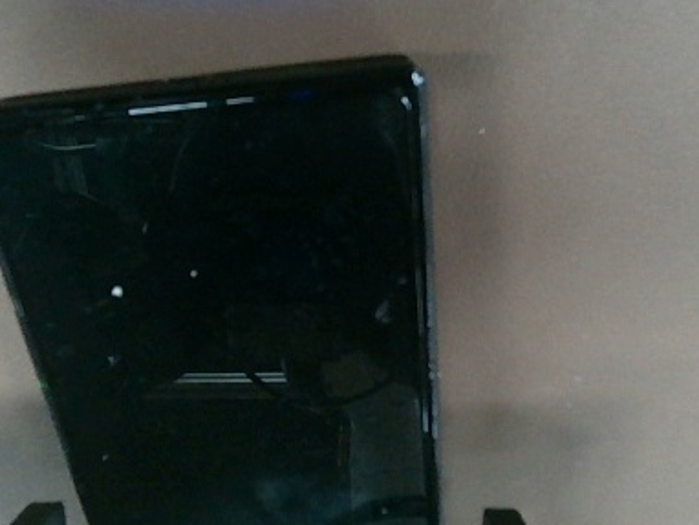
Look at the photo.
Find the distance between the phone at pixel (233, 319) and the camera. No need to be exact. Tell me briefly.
About 12 cm from the camera.
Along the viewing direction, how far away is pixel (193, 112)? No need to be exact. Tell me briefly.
I'd say 10 cm.
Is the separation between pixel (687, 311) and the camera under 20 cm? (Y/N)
Y.
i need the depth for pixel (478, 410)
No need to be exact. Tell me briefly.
Its depth is about 14 cm.
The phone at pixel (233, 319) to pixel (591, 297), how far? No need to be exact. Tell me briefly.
Close to 7 cm.
